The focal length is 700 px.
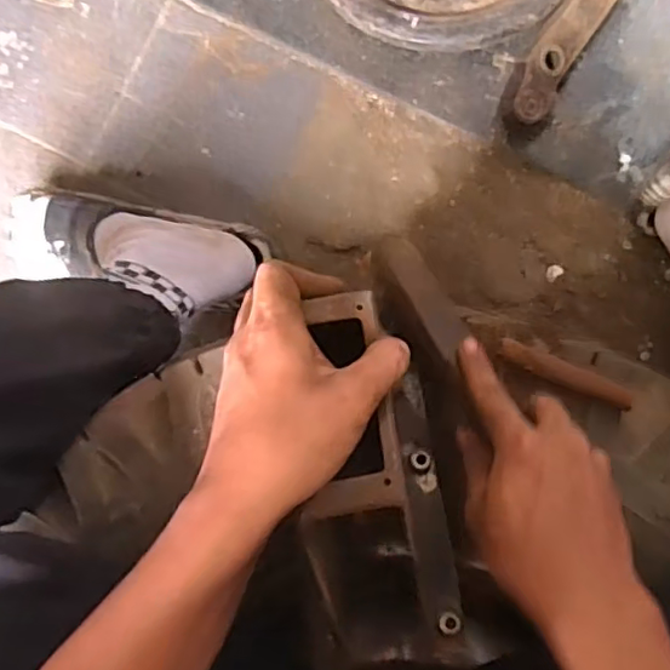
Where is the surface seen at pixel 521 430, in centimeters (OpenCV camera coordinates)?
(10.5, 5.4, 38.0)

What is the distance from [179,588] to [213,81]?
0.56 meters

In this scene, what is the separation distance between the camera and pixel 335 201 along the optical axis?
27.62 inches

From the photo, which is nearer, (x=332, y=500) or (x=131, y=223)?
(x=332, y=500)

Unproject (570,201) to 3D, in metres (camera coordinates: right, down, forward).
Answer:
(0.234, -0.132, 0.667)

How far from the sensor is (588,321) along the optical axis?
67.2 centimetres

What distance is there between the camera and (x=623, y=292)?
0.66 meters

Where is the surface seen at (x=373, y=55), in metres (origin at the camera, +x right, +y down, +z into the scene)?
(0.041, -0.280, 0.698)

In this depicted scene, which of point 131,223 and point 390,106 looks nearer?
point 131,223

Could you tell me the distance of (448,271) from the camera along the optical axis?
0.69 meters

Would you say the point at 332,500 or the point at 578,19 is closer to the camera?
the point at 332,500

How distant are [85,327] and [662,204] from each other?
0.49 meters

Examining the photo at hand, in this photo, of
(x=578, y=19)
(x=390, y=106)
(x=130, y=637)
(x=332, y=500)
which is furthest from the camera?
(x=390, y=106)

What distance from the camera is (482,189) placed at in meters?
0.69

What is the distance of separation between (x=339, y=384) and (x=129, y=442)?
0.26 metres

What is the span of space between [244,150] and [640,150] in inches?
15.56

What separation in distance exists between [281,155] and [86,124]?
202 mm

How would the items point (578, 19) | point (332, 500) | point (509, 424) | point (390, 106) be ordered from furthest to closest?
point (390, 106) > point (578, 19) > point (509, 424) > point (332, 500)

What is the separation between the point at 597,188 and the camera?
66.1 cm

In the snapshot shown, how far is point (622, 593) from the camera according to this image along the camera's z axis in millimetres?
333

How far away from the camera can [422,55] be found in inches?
27.19

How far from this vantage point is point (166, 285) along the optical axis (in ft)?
1.97

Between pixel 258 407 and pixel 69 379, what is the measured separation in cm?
22.2
